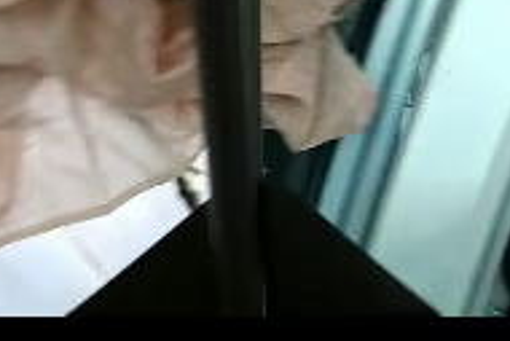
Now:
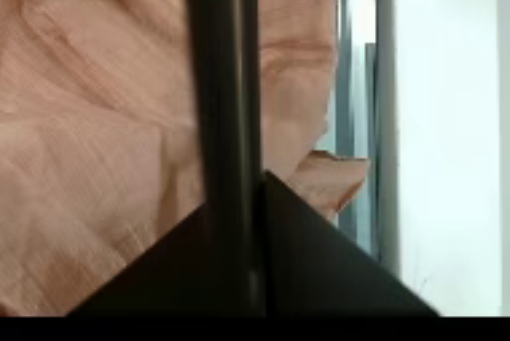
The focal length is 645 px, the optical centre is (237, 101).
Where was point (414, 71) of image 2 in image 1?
out of view
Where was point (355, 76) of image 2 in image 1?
out of view
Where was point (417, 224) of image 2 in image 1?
[465, 23]
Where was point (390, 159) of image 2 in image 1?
out of view
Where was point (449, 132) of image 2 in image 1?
out of view
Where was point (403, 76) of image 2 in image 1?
out of view
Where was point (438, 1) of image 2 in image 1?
out of view
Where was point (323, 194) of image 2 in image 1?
out of view
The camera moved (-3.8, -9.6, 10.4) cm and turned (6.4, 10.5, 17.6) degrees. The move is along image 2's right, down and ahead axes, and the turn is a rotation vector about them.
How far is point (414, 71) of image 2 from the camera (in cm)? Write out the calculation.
Same point in image 1: out of view, so can't triangulate
Depth ≈ 32.6 cm
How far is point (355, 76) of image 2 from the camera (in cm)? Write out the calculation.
Same point in image 1: out of view, so can't triangulate
Depth ≈ 31.6 cm
